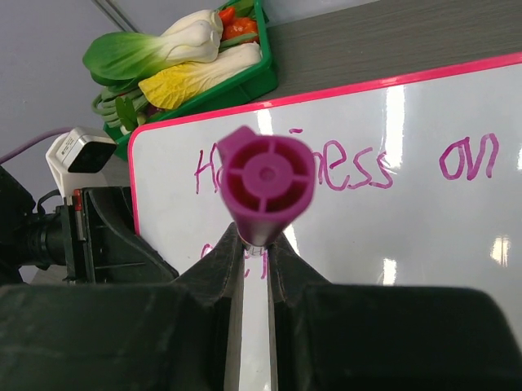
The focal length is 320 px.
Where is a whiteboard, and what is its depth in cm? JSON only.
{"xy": [416, 205], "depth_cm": 18.9}
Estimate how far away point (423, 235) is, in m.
0.189
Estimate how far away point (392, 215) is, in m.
0.197
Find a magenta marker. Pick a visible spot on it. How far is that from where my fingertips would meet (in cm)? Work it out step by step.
Where the fingertips would meet: pixel (256, 233), depth ≈ 14.9 cm
Magenta marker: pixel (267, 181), depth ≈ 4.9 cm
Forward = object depth − fingertip depth = 4.9 − 14.9 = -10.0 cm
Right of the fingertips ≈ 0.4 cm
Down from the fingertips ≈ -2.0 cm
Distance = √(forward² + right² + down²) = √((-10.0)² + 0.4² + (-2.0)²) = 10.2 cm
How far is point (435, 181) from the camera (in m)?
0.182
